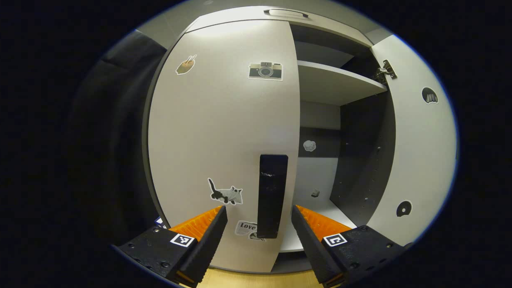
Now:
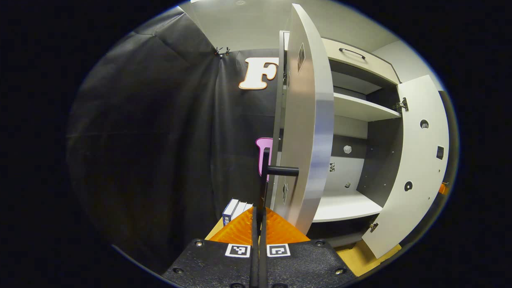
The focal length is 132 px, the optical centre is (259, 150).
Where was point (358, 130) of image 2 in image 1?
[327, 119]
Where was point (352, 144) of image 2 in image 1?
[318, 139]
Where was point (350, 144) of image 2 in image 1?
[314, 139]
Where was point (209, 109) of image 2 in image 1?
hidden
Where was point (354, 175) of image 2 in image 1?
[324, 180]
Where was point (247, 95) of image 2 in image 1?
hidden
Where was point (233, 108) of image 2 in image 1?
hidden
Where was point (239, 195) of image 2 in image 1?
hidden
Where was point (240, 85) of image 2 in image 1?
hidden
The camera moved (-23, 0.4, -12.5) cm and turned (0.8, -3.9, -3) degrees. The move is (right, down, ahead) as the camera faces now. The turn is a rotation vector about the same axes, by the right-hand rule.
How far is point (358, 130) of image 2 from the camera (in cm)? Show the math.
Match in image 1: (327, 119)
Lens distortion: too large to triangulate
Depth ≈ 54.0 cm
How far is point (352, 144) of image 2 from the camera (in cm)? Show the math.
Match in image 1: (318, 139)
Lens distortion: too large to triangulate
Depth ≈ 55.8 cm
